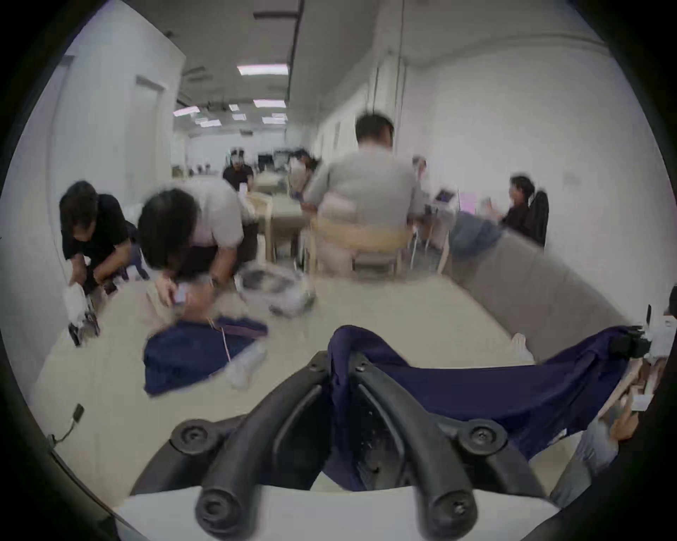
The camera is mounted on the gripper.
Looking at this photo, is the spot at (412, 296) or the spot at (468, 367) farther from where the picture was taken? -> spot at (412, 296)
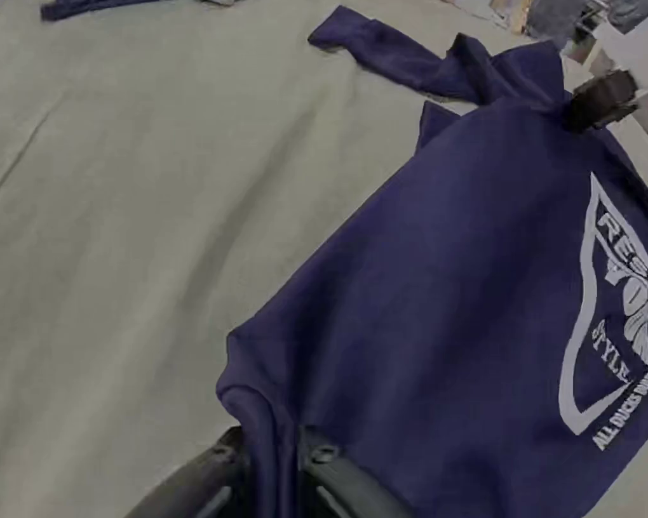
Looking at this photo, is the spot at (469, 446) or the spot at (229, 270) farther from where the picture was taken? -> spot at (229, 270)
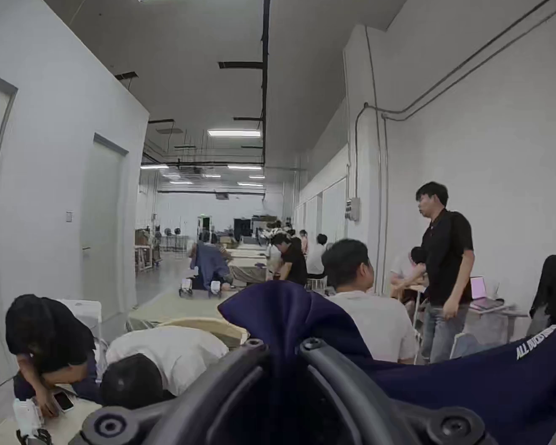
Looking at this photo, is the spot at (81, 310) or the spot at (91, 261) farther from where the picture was taken? -> spot at (91, 261)
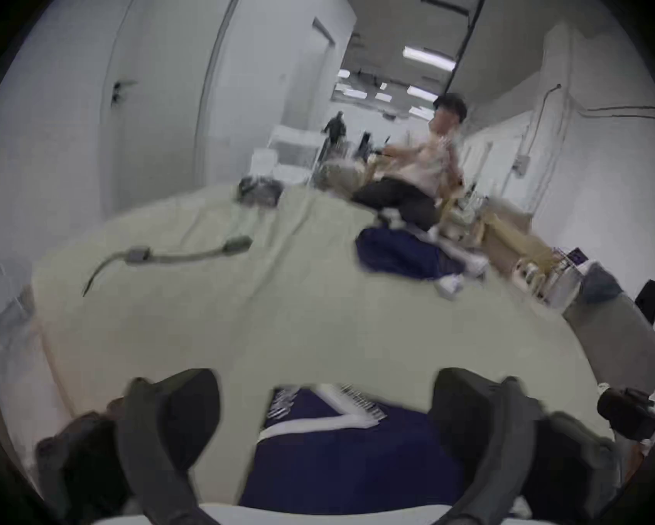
Looking at this photo, is the spot at (432, 137) or the spot at (498, 201) farther from where the picture was taken? -> spot at (432, 137)
